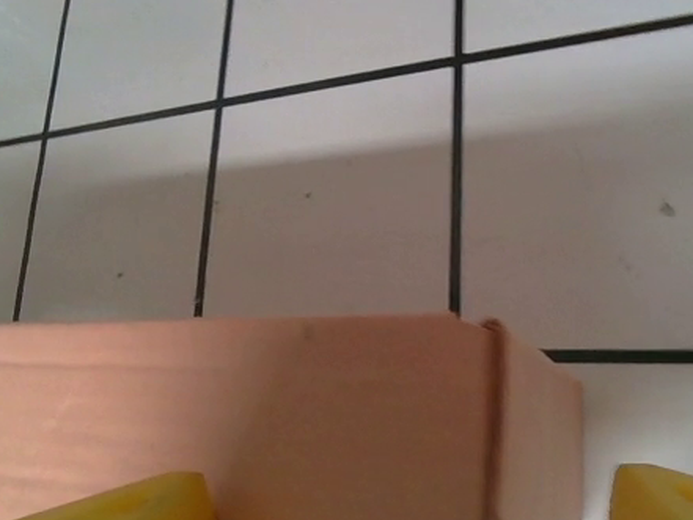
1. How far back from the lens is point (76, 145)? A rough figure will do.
About 29 centimetres from the camera.
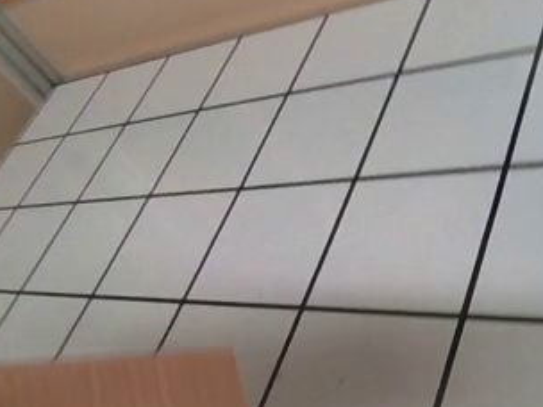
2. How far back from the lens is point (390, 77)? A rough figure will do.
About 52 centimetres from the camera.
